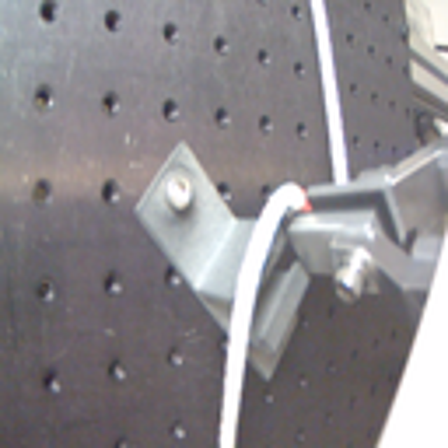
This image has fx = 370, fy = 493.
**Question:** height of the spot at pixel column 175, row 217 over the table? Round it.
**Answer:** 0 centimetres

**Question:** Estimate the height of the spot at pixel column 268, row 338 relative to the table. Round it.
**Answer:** 3 centimetres

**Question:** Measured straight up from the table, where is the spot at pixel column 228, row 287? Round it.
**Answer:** 2 centimetres

